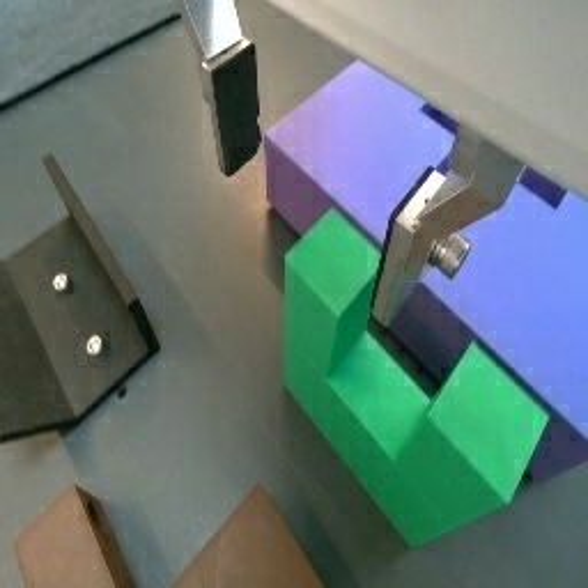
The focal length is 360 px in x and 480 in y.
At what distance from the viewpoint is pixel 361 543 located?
19.2 centimetres

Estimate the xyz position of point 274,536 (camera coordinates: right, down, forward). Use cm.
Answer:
(-0.6, 8.5, 16.6)

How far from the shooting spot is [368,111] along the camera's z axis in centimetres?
26.1

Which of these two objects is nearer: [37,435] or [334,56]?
[37,435]

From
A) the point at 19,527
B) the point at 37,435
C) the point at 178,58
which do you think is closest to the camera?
the point at 19,527

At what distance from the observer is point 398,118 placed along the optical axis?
258 mm

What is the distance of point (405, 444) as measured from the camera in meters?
0.156

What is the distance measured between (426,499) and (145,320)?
6.51 inches

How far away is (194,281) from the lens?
0.261 m

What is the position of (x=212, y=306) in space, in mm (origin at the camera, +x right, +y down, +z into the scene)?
(-53, 7, 253)

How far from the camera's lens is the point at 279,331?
24.5 cm

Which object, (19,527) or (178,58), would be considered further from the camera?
(178,58)

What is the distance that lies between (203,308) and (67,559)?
12.9 centimetres

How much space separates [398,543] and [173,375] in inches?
5.99

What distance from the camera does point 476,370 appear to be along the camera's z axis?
127mm

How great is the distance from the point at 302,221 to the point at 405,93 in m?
0.109

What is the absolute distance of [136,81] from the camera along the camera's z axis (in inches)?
14.25

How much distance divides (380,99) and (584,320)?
0.551 feet

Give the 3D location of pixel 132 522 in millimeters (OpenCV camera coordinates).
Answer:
(-85, 94, 194)

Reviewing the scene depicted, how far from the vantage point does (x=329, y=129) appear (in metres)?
0.251

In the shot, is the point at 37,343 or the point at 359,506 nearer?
the point at 359,506

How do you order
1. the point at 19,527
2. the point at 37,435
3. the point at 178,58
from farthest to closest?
1. the point at 178,58
2. the point at 37,435
3. the point at 19,527

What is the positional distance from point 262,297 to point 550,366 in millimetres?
170
